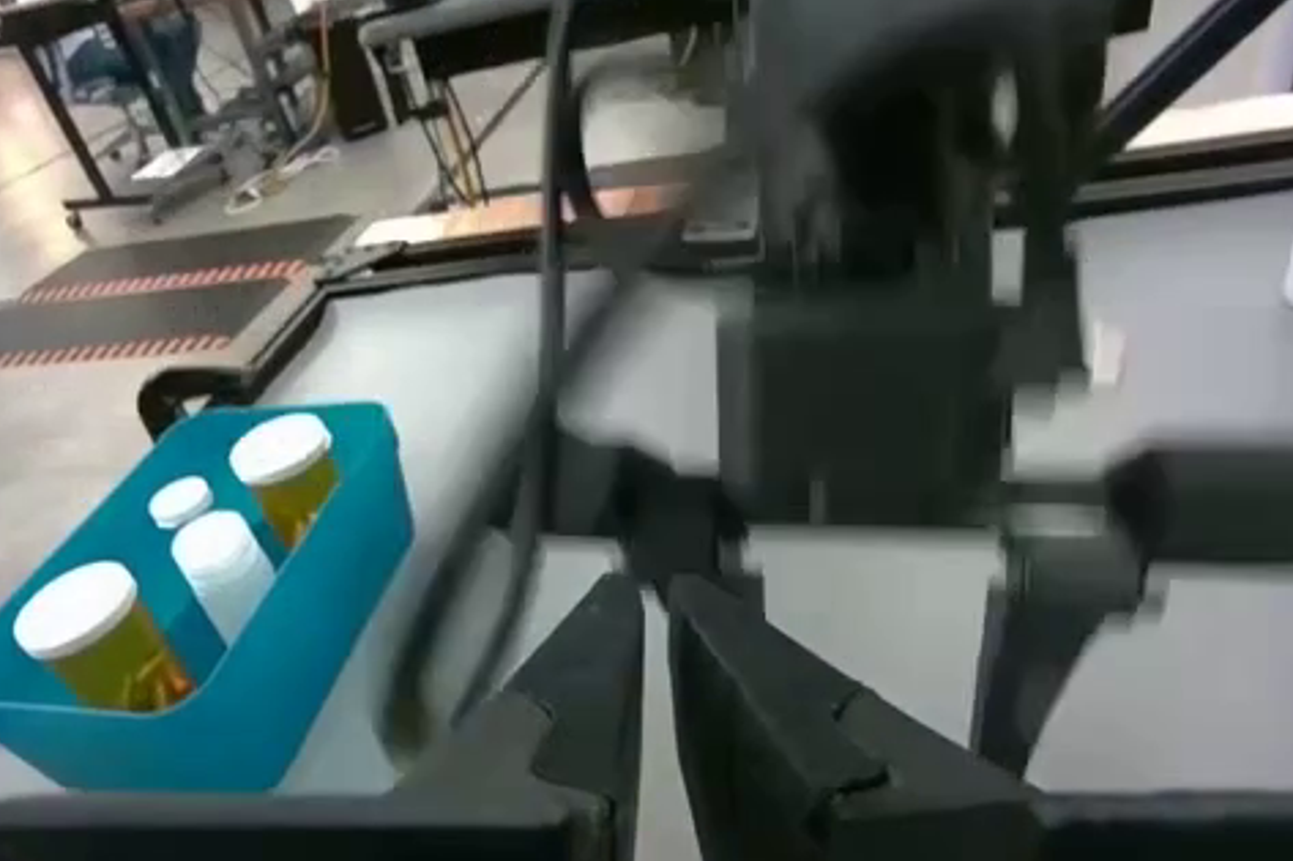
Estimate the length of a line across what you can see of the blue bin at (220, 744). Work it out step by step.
Physical span ≈ 19.4 cm
Edges: (56, 781), (393, 430)
Apparent span = √((393 − 56)² + (781 − 430)²) = 487 px
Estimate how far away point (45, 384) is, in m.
2.85
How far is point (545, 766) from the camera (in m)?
0.06
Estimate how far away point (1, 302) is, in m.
3.56
